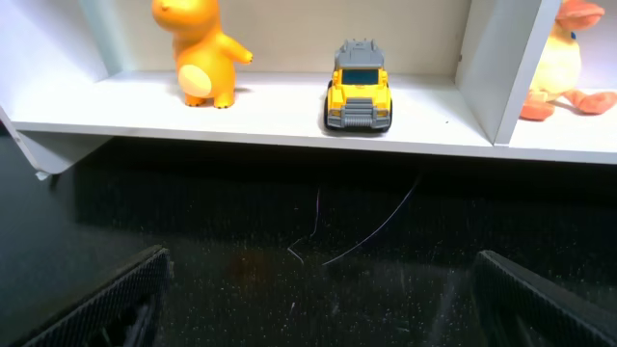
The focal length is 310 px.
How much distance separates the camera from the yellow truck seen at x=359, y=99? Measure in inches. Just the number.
10.6
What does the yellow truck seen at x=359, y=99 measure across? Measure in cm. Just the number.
5.2
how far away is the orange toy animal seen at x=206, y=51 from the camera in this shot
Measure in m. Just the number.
0.326
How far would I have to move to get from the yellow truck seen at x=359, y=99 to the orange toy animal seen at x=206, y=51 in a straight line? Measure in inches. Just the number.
6.8
